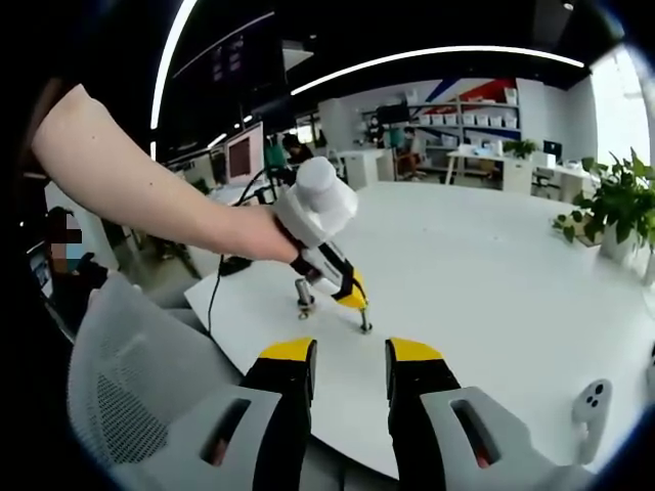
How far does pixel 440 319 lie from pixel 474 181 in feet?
14.189

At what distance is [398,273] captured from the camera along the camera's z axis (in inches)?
18.23

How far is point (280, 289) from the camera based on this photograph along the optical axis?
479 mm

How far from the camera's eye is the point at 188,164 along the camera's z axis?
12.069 feet

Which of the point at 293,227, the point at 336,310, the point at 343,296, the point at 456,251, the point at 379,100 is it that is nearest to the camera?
the point at 293,227

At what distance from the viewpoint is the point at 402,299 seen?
390 mm

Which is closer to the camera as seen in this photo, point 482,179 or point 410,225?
point 410,225

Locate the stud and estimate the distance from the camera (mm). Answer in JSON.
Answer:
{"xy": [304, 299], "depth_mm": 396}

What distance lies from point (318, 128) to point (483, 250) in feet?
19.690

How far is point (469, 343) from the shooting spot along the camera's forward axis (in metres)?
0.267

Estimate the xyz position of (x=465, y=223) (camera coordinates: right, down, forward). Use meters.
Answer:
(0.398, -0.070, 0.621)

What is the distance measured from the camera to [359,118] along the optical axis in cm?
494.6

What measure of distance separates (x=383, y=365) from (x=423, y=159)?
205.37 inches

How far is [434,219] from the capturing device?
68.2 cm

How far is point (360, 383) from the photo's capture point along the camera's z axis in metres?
0.253

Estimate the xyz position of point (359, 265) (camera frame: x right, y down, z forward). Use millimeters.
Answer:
(42, 49, 516)

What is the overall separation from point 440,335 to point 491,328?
9.3cm

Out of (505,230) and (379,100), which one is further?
(379,100)
